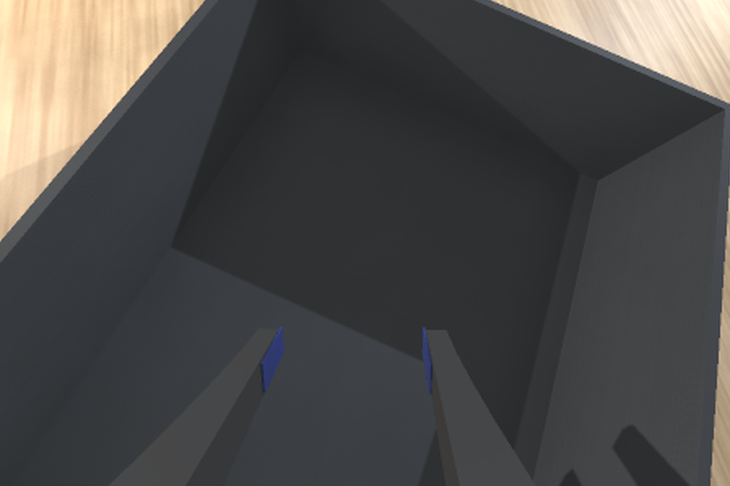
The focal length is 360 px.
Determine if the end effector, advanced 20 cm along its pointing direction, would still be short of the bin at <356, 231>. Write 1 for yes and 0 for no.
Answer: 0
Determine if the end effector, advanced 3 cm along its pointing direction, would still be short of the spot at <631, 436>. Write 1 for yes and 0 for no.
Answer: 0
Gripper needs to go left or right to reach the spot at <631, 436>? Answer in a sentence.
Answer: To center on the spot at <631, 436>, the arm must translate right.
